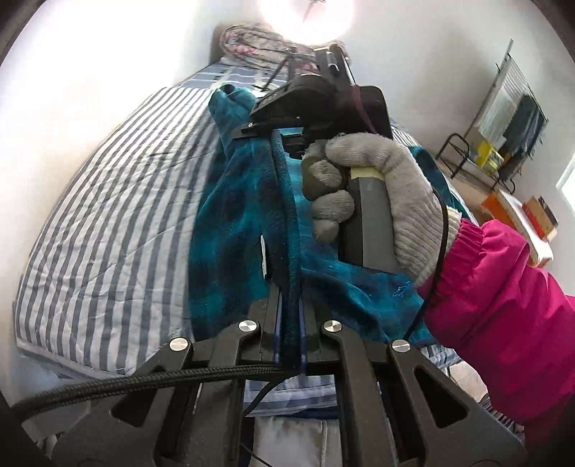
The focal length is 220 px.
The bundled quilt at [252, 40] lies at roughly 0.839 m from the camera.
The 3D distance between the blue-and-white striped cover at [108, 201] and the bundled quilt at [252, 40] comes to 1.138 m.
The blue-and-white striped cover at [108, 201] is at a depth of 0.211 m.
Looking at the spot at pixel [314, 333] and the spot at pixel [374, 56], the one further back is the spot at pixel [374, 56].
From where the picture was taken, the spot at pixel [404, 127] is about 1.717 m away.
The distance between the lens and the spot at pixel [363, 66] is 1.339 m.
